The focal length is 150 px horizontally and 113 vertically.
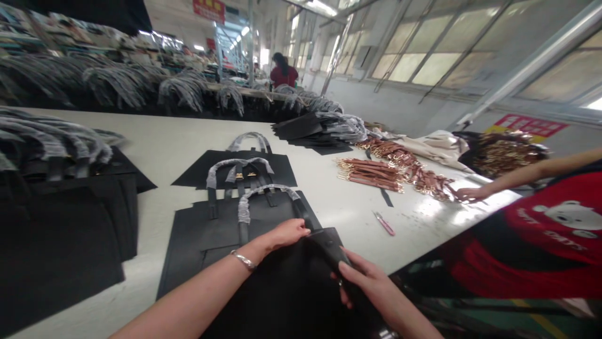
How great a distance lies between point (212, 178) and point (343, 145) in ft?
2.59

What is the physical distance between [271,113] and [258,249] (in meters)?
1.78

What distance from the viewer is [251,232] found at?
0.37m

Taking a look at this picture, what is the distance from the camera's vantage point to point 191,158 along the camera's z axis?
0.60m

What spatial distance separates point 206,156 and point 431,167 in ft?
4.55

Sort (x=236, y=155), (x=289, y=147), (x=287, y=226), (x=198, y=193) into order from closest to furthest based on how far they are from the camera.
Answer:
(x=287, y=226) → (x=198, y=193) → (x=236, y=155) → (x=289, y=147)

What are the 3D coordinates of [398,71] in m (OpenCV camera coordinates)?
(1.912, -2.666, 2.953)

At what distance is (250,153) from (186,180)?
286 millimetres

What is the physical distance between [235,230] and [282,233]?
14.4 centimetres

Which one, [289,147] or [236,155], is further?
[289,147]

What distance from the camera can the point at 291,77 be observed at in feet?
8.60

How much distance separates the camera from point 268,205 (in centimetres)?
45.7

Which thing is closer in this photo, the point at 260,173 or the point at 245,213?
the point at 245,213

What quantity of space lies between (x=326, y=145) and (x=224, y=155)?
1.903 ft

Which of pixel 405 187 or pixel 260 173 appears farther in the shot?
pixel 405 187

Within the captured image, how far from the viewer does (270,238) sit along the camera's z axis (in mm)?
283

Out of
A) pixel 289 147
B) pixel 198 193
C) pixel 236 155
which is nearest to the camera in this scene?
pixel 198 193

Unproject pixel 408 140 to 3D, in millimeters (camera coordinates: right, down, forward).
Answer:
(848, -335, 1184)

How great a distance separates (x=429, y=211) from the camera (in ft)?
1.87

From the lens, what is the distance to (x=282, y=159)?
706 mm

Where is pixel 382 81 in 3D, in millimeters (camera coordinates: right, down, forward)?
(1825, -2724, 3362)

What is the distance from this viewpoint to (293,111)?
157.4cm

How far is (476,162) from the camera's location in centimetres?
141.5
